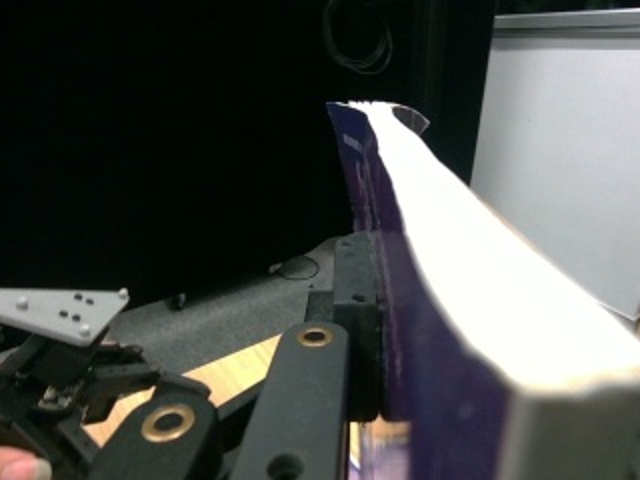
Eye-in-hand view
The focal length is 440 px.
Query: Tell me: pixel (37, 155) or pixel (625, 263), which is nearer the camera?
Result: pixel (37, 155)
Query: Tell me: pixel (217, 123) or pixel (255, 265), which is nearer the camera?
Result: pixel (217, 123)
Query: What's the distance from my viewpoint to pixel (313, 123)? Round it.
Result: 1.5 metres
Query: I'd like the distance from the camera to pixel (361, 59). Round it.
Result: 1.5 metres
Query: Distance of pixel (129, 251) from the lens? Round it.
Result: 1.3 metres
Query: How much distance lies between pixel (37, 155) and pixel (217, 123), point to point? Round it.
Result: 0.5 metres
